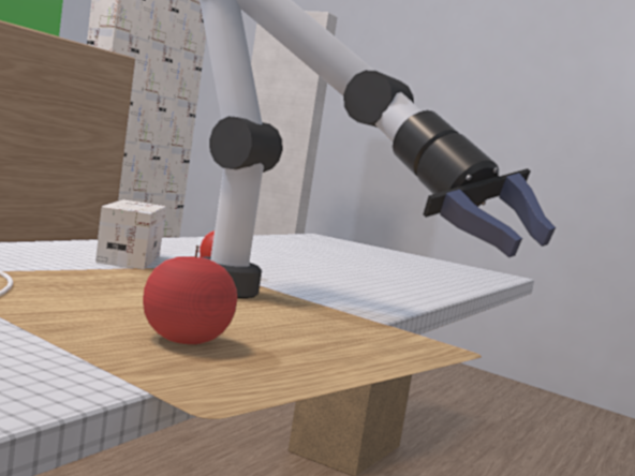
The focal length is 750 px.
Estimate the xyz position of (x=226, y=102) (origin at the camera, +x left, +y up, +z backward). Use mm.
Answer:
(101, 152, -834)

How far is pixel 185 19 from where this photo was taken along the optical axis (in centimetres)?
264.8

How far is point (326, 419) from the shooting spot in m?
2.05

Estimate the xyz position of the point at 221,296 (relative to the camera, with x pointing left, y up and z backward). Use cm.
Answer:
(7.7, -4.7, -59.6)

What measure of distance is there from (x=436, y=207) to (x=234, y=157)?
9.30 inches

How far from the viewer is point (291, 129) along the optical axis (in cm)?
262.0

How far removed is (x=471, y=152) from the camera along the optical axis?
733mm

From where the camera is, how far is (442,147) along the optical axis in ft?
2.44

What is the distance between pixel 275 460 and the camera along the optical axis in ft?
6.71

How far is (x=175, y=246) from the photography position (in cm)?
117.4

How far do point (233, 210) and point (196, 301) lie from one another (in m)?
0.26

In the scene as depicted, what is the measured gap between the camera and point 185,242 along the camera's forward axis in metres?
1.23

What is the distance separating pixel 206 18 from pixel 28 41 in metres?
1.12

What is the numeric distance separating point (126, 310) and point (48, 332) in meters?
0.12

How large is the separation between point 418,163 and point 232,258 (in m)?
0.24

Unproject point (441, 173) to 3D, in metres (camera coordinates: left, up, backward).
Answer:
(-0.121, 0.063, -0.735)

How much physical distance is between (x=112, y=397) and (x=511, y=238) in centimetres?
38.2

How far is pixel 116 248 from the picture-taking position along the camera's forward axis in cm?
92.0
